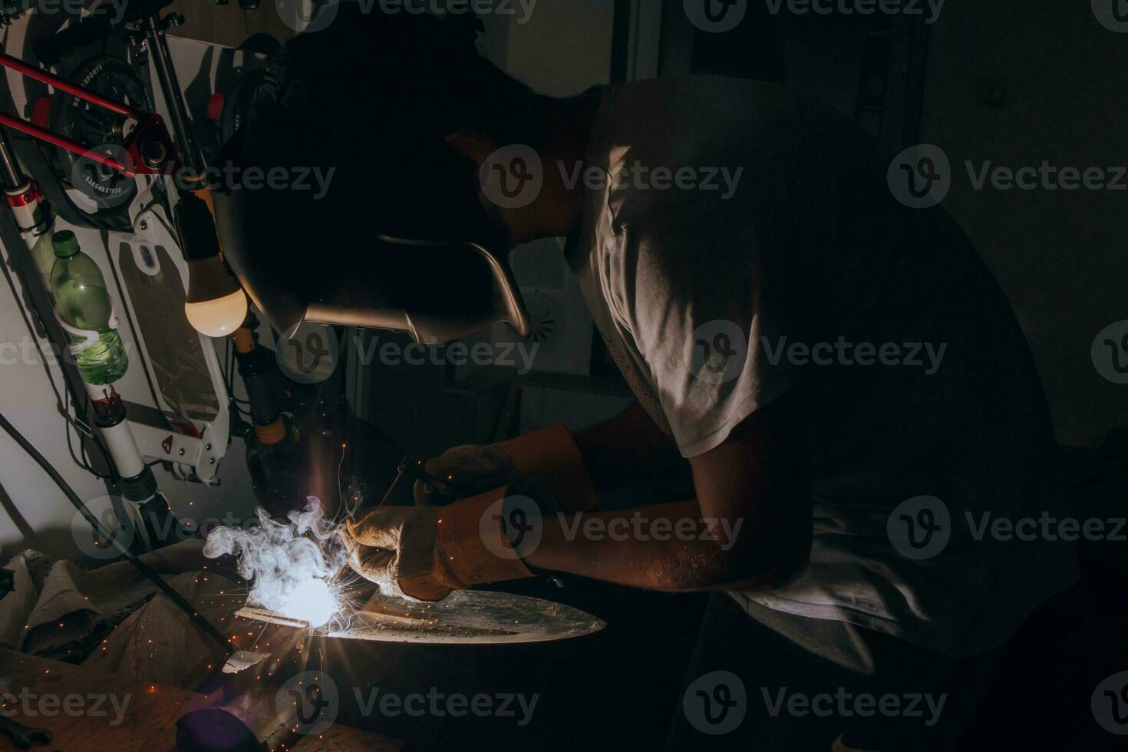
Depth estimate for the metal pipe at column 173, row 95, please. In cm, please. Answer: Maybe 96.3 cm.
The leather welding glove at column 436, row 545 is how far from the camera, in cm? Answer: I'd estimate 90.7 cm.
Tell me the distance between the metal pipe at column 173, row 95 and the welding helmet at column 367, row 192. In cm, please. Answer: Looks like 44.8 cm.
